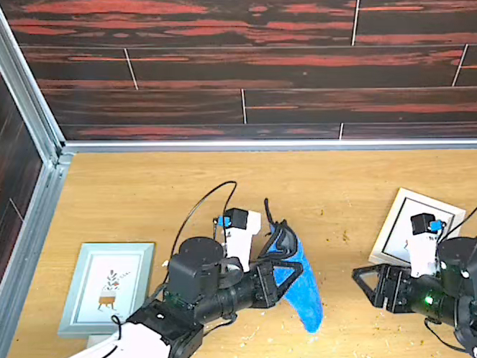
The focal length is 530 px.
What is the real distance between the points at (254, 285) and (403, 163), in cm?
59.9
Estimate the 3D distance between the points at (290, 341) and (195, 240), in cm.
34.0
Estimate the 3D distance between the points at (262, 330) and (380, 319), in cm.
21.6
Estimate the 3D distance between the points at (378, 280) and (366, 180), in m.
0.444
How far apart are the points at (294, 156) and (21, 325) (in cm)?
65.5
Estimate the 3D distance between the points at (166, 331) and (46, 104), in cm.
76.2
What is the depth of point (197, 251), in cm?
67.2
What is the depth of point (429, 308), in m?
0.726
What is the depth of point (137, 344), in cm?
58.9
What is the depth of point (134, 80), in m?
1.112
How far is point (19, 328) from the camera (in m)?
0.955
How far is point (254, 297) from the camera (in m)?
0.744
